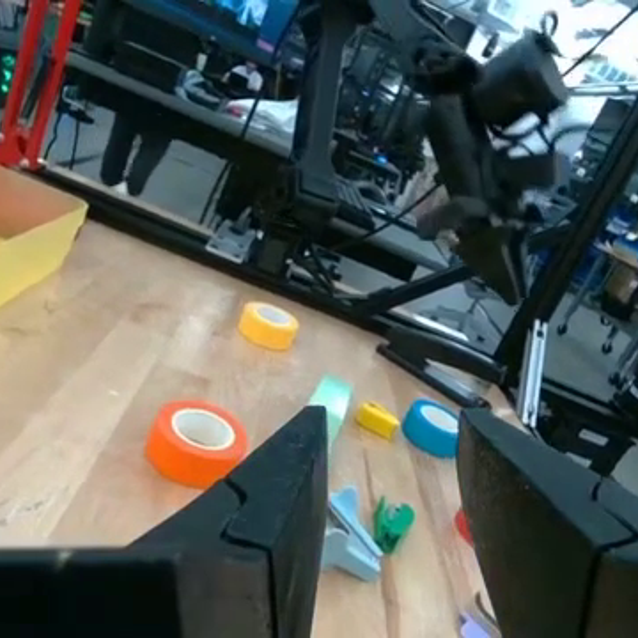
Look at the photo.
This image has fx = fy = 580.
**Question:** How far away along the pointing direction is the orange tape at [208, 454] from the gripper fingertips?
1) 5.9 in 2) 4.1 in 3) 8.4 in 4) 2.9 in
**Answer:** 3)

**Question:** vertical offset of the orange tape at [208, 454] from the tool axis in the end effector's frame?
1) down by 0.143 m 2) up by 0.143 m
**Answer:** 1)

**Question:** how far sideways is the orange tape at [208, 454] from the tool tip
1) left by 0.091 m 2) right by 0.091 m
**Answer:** 1)

